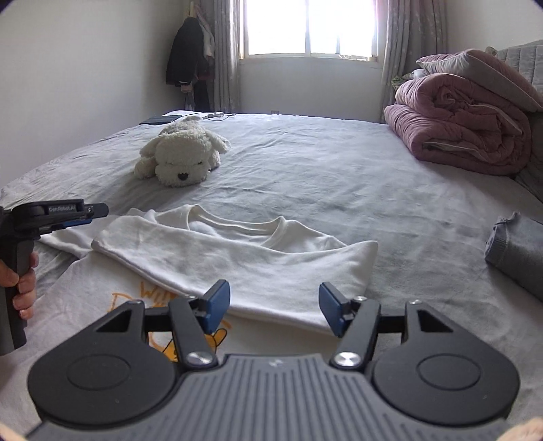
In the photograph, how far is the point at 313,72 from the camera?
6.812 ft

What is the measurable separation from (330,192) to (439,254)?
22.9 cm

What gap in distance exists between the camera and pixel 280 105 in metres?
2.329

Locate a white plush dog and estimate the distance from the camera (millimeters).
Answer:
(182, 154), 469 millimeters

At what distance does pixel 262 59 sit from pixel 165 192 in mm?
2323

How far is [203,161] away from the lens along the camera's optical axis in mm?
509

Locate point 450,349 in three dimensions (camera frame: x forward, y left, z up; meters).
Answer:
(0.051, -0.049, -0.034)

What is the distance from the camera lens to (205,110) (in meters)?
2.427

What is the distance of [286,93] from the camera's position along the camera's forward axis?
225.6 centimetres

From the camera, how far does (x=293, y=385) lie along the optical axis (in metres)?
0.048

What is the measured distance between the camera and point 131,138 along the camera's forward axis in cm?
102.4

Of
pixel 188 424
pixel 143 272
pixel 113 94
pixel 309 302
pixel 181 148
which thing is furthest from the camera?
pixel 113 94

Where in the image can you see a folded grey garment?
(516,251)

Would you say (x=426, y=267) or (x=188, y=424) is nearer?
(x=188, y=424)

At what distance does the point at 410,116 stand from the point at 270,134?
52.7cm

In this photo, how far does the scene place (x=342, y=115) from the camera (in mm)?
2177

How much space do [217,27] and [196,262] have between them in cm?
263.1

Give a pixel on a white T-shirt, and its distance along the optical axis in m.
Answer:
[238,258], 0.290 m

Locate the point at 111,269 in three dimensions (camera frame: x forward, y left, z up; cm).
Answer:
(26.6, 20.2, -5.5)

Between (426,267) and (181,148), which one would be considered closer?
(426,267)
